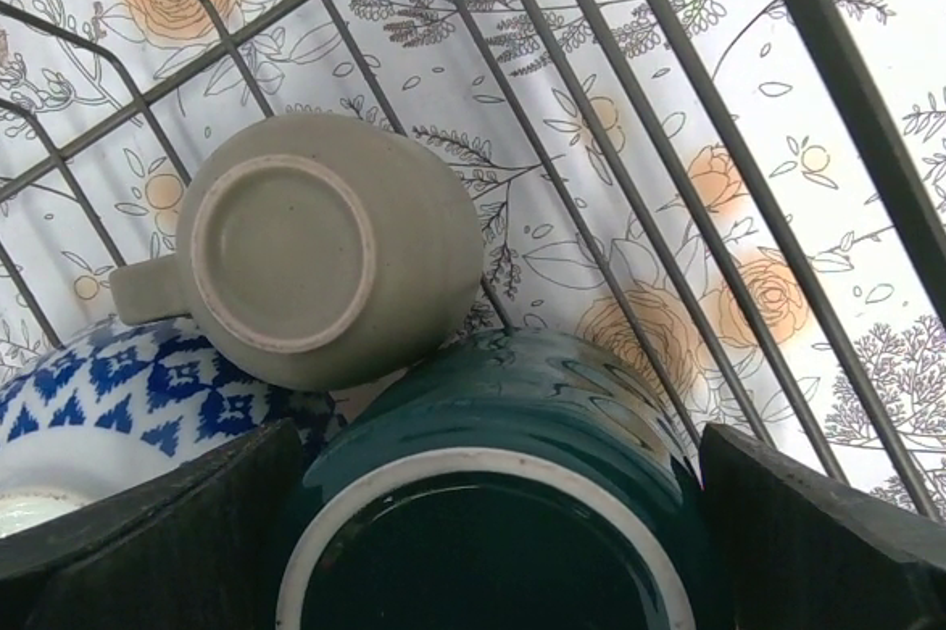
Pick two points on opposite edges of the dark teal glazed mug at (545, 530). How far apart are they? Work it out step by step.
Real size ≈ 6.9 cm
Edges: (276, 530), (708, 530)
Apparent size = 708 - 276 = 432 px
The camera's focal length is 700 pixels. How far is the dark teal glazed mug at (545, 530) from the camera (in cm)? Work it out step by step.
Depth = focal length * real size / apparent size = 700 * 6.9 / 432 = 11.2 cm
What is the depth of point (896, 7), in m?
0.192
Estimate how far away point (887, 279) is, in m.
0.202
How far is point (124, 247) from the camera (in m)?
0.223
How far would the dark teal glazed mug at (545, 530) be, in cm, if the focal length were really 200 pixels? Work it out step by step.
Depth = focal length * real size / apparent size = 200 * 6.9 / 432 = 3.2 cm
